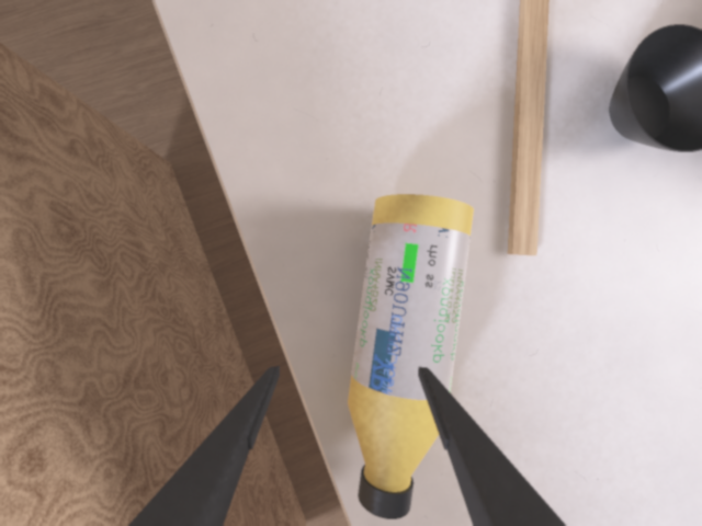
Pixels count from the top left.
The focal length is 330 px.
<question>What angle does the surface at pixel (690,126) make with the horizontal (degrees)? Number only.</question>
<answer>58</answer>
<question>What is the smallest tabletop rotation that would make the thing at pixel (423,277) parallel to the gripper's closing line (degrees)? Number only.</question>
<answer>82</answer>
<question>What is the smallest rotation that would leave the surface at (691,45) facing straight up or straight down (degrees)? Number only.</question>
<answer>61</answer>
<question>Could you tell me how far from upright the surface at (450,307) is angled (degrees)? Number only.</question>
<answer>60</answer>
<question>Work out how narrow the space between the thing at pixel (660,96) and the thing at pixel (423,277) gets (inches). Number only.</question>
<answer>5</answer>
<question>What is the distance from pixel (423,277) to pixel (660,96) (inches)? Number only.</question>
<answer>9</answer>
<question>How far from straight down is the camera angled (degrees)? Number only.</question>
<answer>6</answer>
